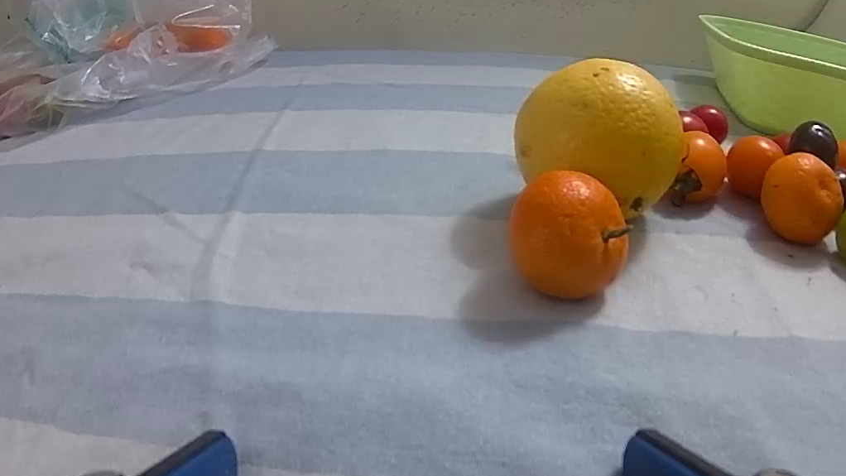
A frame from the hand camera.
Q1. Is the small orange mandarin wider than 3 in in width? Format: JSON
A1. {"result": false}

Q2. which way does the big round yellow citrus fruit at pixel (598, 133) move in the image to get to the small orange mandarin, up or down? Format: JSON
A2. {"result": "down"}

Q3. Should the big round yellow citrus fruit at pixel (598, 133) be moved right or left so that it lands in the horizontal middle of the photo? Format: JSON
A3. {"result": "left"}

